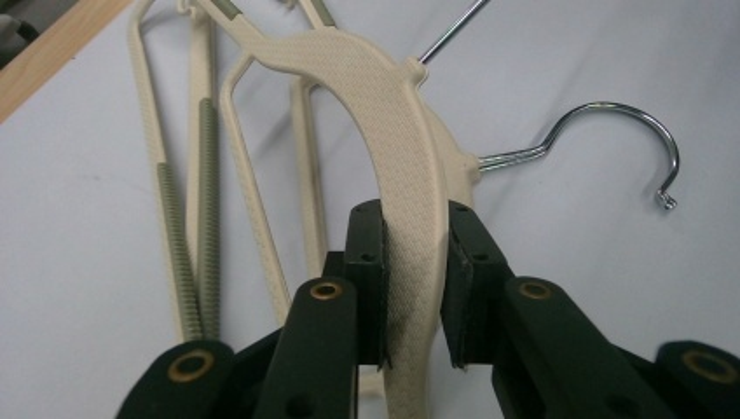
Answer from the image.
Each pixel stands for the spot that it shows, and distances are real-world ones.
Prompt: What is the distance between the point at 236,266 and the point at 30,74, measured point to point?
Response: approx. 26.6 centimetres

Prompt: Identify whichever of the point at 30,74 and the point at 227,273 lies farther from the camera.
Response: the point at 30,74

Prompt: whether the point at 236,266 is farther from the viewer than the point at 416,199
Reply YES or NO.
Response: YES

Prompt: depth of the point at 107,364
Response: approx. 16.2 centimetres

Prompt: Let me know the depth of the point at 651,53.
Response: approx. 16.8 centimetres

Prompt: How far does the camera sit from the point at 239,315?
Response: approx. 15.9 centimetres

